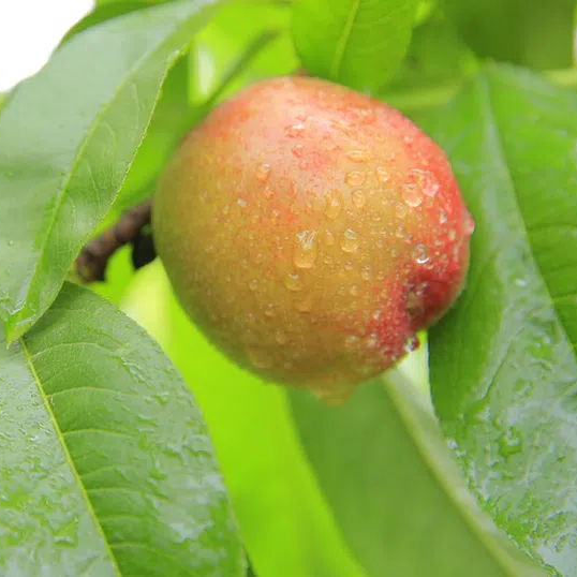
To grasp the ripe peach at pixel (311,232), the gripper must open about 5.5 cm.
